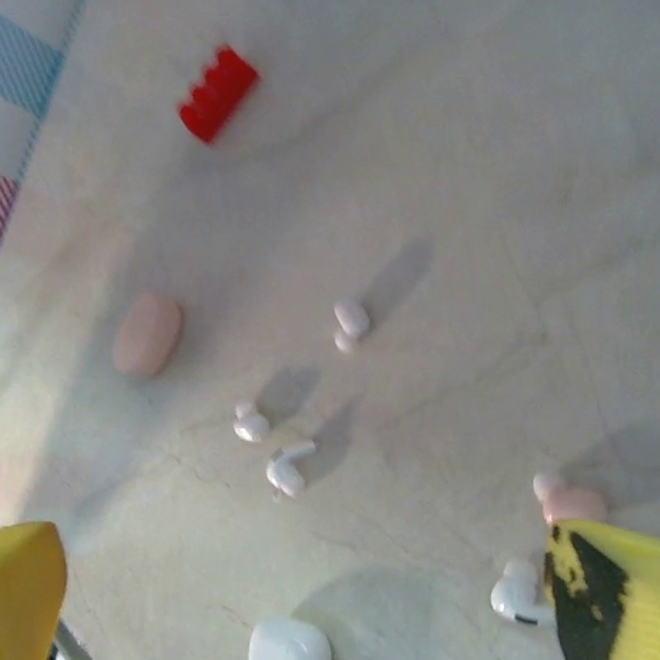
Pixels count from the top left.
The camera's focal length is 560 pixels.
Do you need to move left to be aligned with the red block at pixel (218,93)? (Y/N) Y
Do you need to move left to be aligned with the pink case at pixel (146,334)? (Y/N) Y
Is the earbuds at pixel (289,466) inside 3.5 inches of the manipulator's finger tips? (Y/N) N
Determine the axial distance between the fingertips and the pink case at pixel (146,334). 10.8 inches
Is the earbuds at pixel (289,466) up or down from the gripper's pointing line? down
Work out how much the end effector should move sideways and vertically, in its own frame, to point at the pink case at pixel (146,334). left: 4.0 inches, then down: 3.6 inches
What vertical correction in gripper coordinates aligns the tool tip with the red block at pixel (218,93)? up: 2.1 inches
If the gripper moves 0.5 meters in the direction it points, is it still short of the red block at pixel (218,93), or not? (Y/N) N
